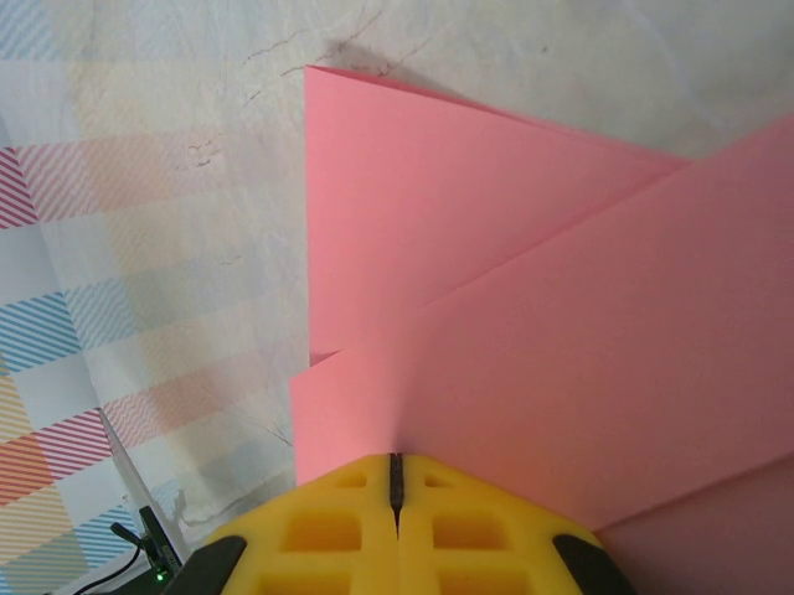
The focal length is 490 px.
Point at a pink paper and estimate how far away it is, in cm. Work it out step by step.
Position in the image: (608, 374)
Edges: (524, 255), (648, 509)
Apparent span = sqrt((648 - 524)^2 + (509 - 255)^2) = 283 px
Real span ≈ 3.3 cm
Distance = focal length * real span / apparent span = 490 * 3.3 / 283 = 5.7 cm
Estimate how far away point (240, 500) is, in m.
0.205
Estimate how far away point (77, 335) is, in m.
0.599
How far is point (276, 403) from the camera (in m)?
0.138
